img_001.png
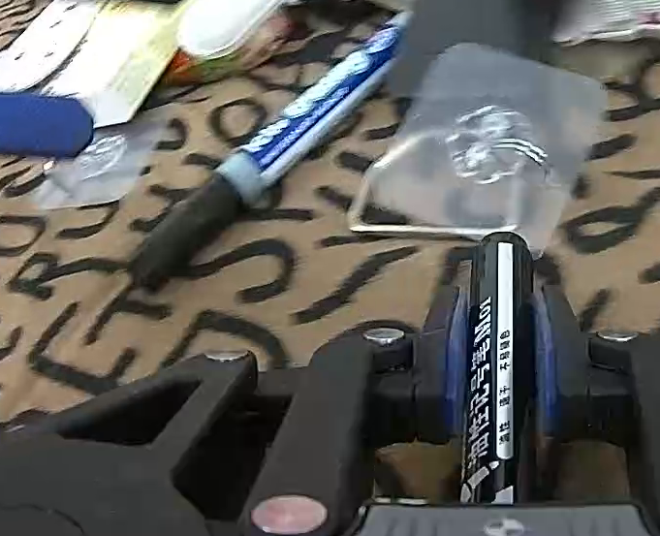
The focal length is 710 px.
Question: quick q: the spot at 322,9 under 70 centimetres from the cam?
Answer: yes

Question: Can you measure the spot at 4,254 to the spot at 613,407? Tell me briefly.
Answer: Around 24.0 centimetres.

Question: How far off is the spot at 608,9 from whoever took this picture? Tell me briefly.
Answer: Around 21.5 centimetres.

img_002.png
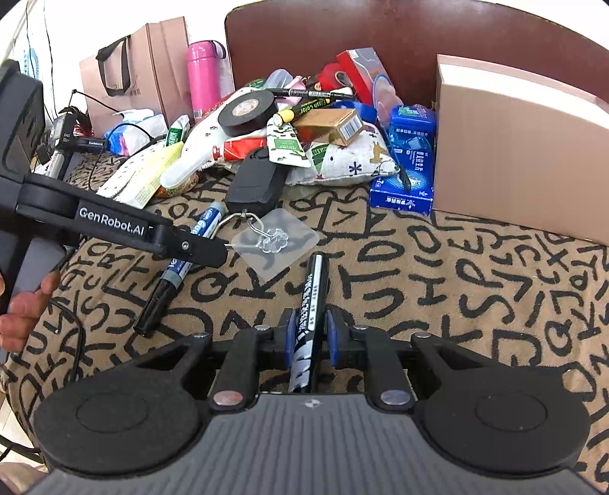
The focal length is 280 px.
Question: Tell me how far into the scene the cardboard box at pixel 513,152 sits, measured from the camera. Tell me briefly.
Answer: 17.6 centimetres from the camera.

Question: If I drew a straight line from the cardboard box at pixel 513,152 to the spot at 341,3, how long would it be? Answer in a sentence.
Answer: My estimate is 39.7 centimetres.

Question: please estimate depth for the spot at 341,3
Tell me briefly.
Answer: 35.1 centimetres or so.

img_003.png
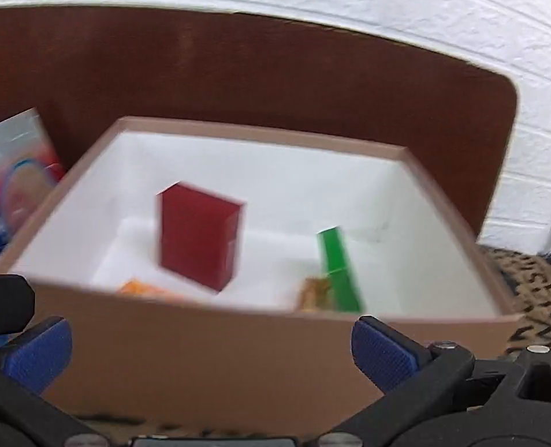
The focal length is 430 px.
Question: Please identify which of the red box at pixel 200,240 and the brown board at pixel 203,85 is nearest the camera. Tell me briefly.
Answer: The red box, it seems.

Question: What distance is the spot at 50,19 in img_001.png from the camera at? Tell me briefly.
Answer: 36.0 centimetres from the camera.

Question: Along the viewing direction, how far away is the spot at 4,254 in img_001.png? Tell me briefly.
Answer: Around 26.2 centimetres.

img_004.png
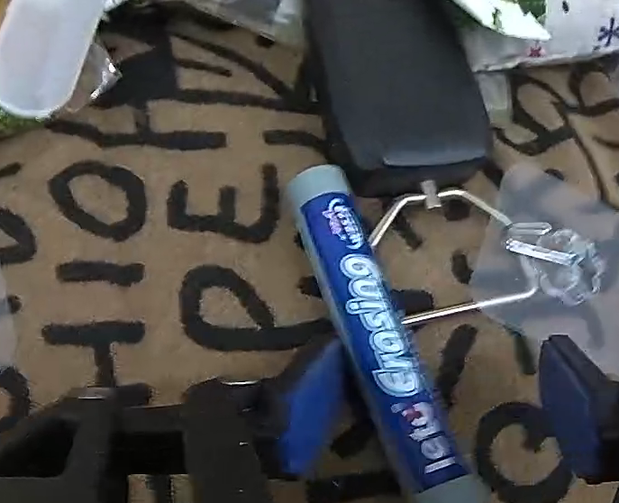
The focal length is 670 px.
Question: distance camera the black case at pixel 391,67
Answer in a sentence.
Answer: Its depth is about 19.5 centimetres.

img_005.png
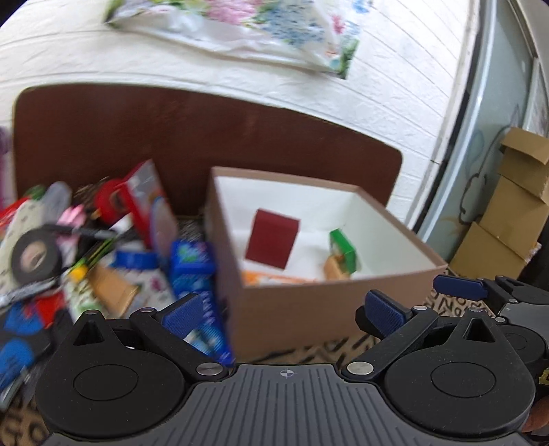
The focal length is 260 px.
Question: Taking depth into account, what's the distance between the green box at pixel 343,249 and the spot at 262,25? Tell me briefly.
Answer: Just about 40.4 centimetres.

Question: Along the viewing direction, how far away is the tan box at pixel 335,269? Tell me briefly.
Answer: Approximately 40.8 centimetres.

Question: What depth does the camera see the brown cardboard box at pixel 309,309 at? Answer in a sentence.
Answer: The camera is 24.1 centimetres from the brown cardboard box at pixel 309,309.

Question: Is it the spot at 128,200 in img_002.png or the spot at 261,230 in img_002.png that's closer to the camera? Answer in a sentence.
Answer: The spot at 261,230 in img_002.png is nearer the lens.

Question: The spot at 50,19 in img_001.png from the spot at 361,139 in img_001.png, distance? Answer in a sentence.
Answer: The distance is about 22.2 centimetres.

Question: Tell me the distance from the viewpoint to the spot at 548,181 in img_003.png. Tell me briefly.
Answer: About 59.9 centimetres.

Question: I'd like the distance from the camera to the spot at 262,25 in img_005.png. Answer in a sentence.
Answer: It's 31.7 centimetres away.

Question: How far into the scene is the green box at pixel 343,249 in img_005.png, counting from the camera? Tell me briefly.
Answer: Looks like 41.8 centimetres.

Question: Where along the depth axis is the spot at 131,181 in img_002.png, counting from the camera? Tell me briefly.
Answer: Close to 31.0 centimetres.

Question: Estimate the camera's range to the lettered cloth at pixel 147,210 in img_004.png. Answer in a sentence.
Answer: It's 18.6 centimetres away.

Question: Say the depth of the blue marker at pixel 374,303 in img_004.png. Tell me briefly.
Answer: 16.0 centimetres or so.

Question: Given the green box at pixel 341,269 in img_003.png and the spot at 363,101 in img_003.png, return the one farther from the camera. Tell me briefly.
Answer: Farther: the spot at 363,101 in img_003.png

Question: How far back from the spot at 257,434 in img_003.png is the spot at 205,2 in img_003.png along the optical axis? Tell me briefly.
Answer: 16.3 centimetres more distance.

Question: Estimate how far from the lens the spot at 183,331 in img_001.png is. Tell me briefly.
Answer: Maybe 20.5 centimetres.

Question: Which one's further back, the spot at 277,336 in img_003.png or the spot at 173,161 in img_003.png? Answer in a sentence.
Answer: The spot at 173,161 in img_003.png is further away.

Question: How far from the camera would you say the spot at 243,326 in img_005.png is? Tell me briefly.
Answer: Around 22.5 centimetres.

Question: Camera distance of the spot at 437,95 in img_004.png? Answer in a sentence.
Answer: It's 19.5 centimetres away.

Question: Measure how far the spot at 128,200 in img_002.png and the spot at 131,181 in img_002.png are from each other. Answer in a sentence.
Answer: The distance is about 5.2 centimetres.

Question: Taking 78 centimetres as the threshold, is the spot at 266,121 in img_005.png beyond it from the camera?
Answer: no

